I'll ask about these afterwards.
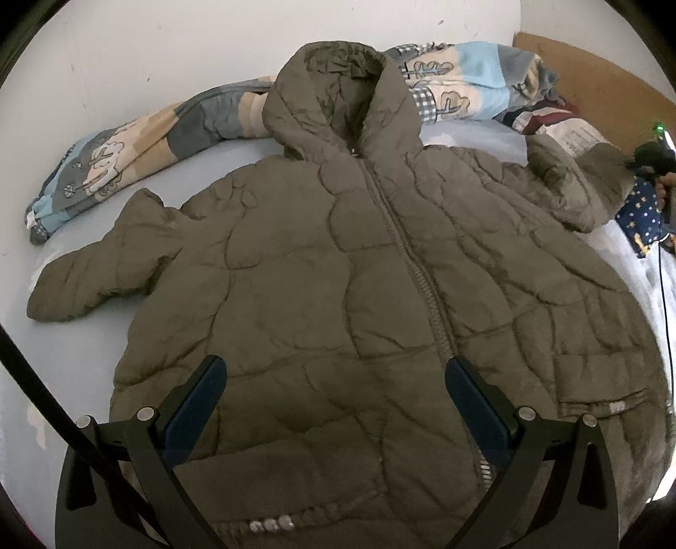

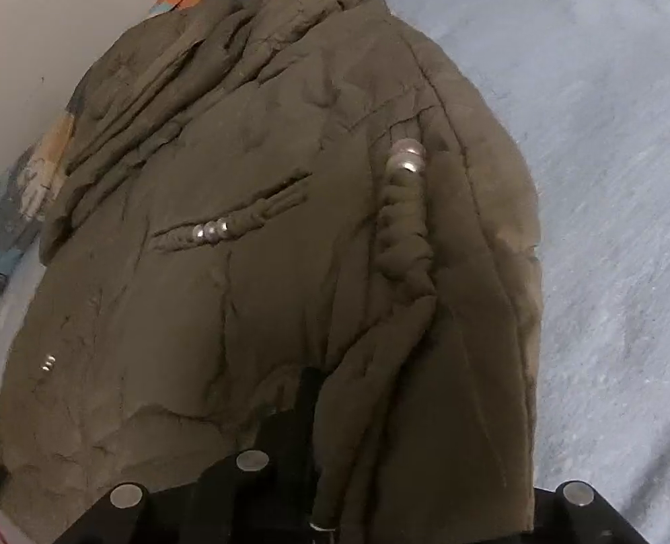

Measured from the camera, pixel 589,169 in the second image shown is 13.3 centimetres away.
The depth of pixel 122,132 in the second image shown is 36.6 centimetres.
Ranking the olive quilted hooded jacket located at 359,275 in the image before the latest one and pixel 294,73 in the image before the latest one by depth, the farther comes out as pixel 294,73 in the image before the latest one.
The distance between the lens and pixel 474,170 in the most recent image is 11.4 centimetres.
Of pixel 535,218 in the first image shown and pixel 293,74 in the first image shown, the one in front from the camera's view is pixel 535,218 in the first image shown.
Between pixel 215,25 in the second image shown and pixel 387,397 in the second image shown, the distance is 40.2 centimetres.
